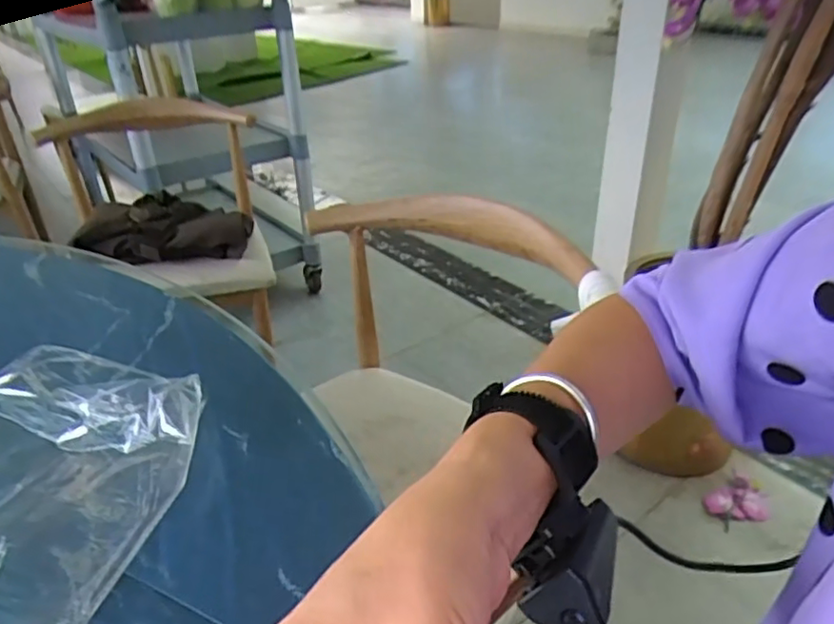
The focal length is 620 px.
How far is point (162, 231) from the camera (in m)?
1.31
